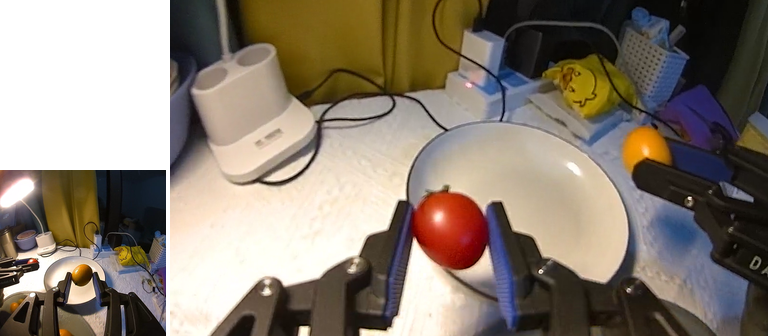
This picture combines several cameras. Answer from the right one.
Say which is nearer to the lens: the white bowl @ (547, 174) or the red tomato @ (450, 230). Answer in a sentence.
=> The nearer to the camera, of the white bowl @ (547, 174) and the red tomato @ (450, 230), is the red tomato.
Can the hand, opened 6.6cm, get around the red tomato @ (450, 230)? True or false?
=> true
